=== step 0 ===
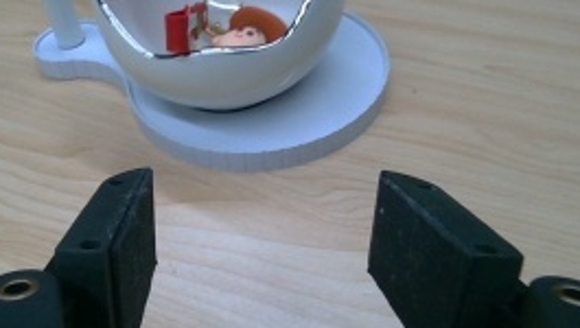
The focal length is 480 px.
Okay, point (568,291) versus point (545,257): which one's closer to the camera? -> point (568,291)
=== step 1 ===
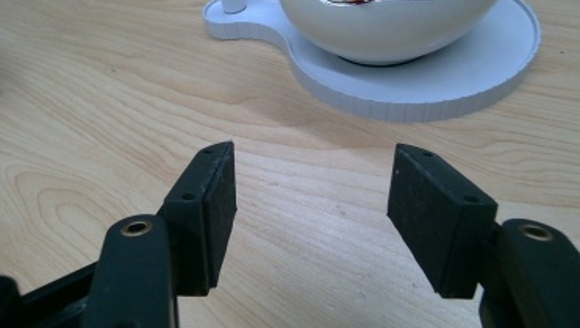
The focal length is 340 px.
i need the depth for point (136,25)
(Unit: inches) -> 13.0
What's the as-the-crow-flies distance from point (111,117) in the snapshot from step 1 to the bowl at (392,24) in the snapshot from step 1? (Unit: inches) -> 8.0
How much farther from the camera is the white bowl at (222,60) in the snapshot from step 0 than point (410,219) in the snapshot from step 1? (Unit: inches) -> 5.2
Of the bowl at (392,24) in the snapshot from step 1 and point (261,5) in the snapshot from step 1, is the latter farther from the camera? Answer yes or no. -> yes
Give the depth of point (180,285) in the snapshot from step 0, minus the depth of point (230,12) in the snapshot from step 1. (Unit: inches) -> -2.8
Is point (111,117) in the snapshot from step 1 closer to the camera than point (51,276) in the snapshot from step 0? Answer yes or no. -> no
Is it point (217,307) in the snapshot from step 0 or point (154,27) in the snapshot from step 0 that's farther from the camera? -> point (154,27) in the snapshot from step 0
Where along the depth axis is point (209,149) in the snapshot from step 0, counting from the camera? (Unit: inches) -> 10.2
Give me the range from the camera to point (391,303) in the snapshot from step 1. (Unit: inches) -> 5.7
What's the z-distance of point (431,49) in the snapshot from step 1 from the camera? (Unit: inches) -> 7.4
